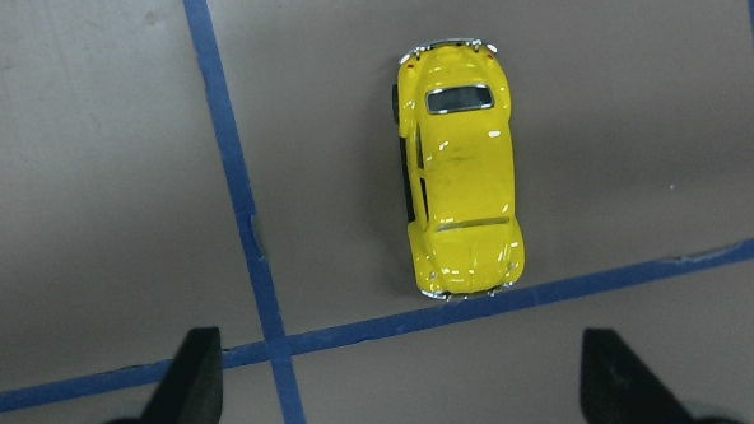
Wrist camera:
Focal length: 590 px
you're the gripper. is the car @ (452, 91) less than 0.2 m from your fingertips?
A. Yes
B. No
A.
